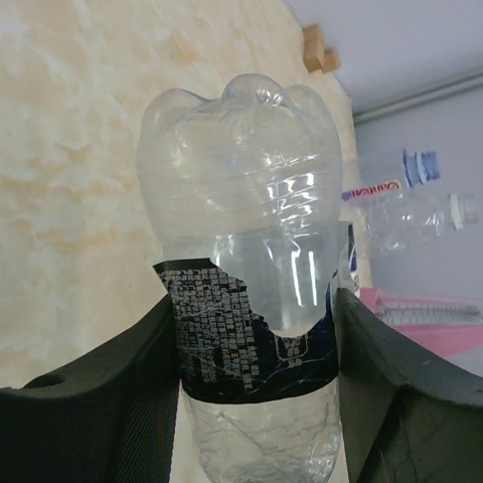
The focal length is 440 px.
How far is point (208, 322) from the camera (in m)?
0.115
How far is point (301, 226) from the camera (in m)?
0.119
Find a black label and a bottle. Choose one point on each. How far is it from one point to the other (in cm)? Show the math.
Black label: pixel (247, 366), depth ≈ 11.4 cm
Bottle: pixel (237, 151), depth ≈ 11.5 cm
Offset in the image plane ≈ 5.7 cm
Depth offset = 11.5 − 11.4 = 0.1 cm
Distance = √(offset in the image plane² + depth offset²) = √(5.7² + 0.1²) = 5.7 cm
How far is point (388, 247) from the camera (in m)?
0.420
